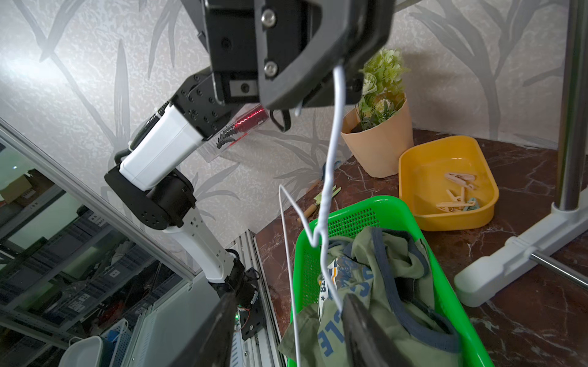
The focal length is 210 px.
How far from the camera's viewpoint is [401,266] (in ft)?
1.017

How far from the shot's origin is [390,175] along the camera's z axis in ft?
2.106

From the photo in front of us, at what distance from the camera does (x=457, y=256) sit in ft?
1.303

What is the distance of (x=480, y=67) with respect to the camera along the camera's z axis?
48.7 cm

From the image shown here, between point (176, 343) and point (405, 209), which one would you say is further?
point (176, 343)

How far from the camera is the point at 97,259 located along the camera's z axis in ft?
7.406

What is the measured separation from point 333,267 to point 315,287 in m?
0.143

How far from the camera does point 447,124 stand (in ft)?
2.111

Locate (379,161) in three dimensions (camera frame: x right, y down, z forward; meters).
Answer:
(0.272, -0.063, 0.610)

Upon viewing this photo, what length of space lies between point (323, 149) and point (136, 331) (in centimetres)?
101.6

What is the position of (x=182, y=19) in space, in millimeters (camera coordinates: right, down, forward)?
(-303, -448, 599)

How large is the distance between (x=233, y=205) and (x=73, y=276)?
2684mm

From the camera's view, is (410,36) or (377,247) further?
(410,36)

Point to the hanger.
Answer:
(331,149)

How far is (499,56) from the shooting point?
0.446 meters

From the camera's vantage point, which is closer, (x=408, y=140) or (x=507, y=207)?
(x=507, y=207)

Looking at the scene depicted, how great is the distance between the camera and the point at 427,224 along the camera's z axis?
433mm

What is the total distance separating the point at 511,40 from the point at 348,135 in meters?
0.355
